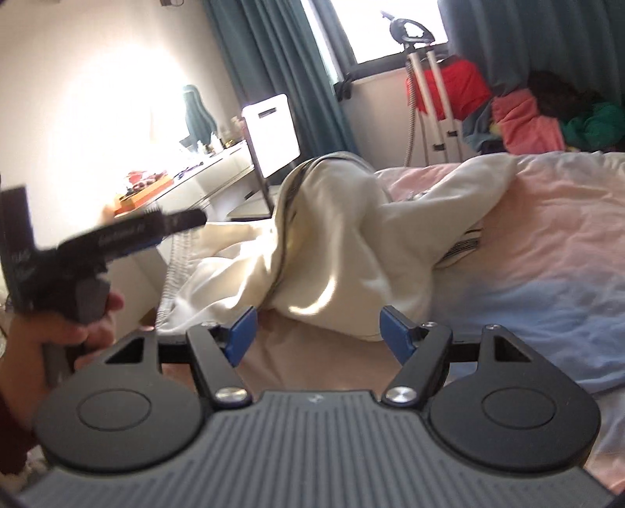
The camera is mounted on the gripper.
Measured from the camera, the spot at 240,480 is 1.3 inches away.
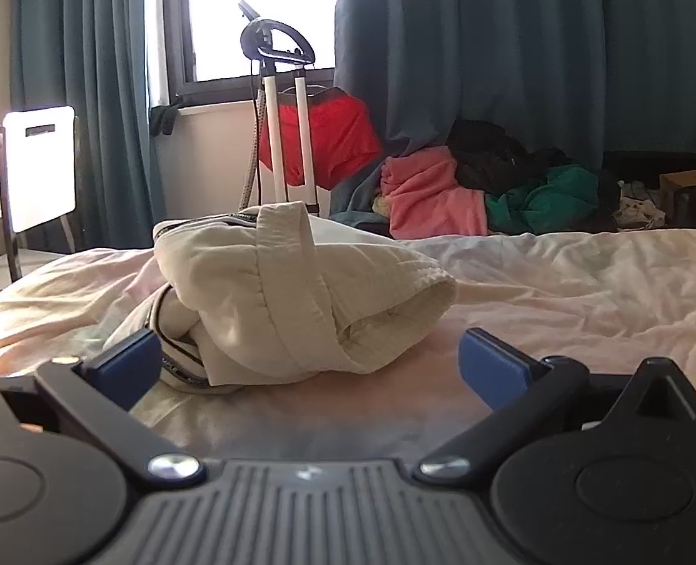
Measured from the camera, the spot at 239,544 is 1.8 inches away.
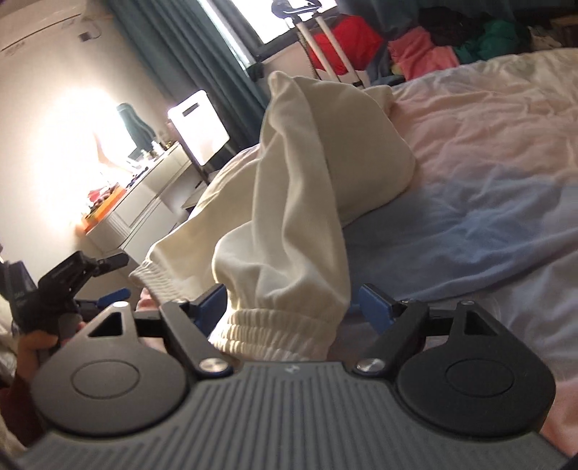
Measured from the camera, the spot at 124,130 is 60.8 inches away.
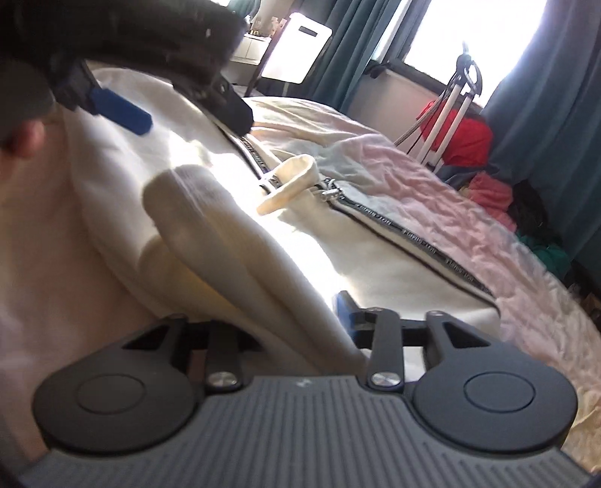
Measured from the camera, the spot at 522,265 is 17.3 inches away.
